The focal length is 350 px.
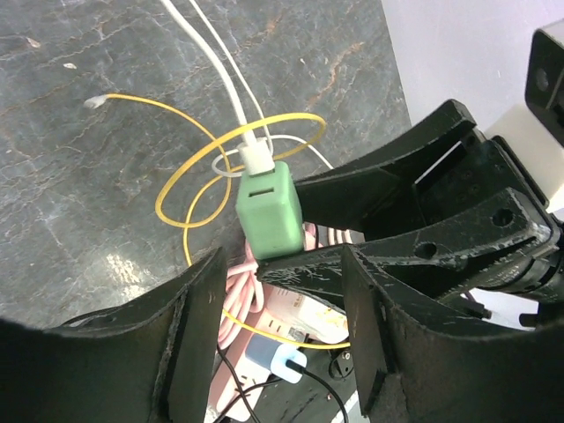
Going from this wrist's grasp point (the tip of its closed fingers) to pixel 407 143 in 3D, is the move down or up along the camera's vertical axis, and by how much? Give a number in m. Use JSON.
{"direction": "up", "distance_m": 0.057}

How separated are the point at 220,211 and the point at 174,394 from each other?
0.921 feet

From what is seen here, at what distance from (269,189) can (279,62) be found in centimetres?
29.9

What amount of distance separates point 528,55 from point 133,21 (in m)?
0.533

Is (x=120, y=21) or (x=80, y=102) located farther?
(x=120, y=21)

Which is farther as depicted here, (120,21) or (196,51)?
(196,51)

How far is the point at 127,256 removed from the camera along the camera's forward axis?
29.3cm

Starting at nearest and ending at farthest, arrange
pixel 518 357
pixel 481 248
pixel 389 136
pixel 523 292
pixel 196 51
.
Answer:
pixel 518 357, pixel 481 248, pixel 523 292, pixel 196 51, pixel 389 136

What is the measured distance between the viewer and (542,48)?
0.143 metres

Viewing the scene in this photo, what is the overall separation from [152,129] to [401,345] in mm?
298

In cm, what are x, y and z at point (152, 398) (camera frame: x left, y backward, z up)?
(2.7, -6.8, -3.7)

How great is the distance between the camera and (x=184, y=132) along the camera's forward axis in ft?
1.084

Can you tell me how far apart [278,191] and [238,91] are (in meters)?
0.248

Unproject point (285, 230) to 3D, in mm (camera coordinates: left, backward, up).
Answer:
(1, -165, -9)

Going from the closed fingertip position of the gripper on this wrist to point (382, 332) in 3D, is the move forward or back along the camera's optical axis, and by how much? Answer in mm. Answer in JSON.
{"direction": "back", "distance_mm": 67}

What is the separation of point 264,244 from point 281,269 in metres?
0.014

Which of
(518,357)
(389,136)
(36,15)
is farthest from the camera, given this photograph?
(389,136)

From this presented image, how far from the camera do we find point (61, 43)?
266 millimetres

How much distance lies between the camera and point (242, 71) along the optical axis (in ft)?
1.237

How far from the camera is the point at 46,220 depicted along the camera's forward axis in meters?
0.256

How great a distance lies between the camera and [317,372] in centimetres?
43.2

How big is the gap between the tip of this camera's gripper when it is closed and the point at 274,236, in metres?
0.019

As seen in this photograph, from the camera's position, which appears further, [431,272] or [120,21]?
[120,21]

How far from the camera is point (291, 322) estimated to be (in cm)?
33.3

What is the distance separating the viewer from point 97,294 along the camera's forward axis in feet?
0.908

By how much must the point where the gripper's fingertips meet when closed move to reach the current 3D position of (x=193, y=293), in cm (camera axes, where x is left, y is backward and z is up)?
(2.4, 5.3, -0.4)

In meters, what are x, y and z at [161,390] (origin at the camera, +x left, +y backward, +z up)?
(0.026, -0.072, -0.037)
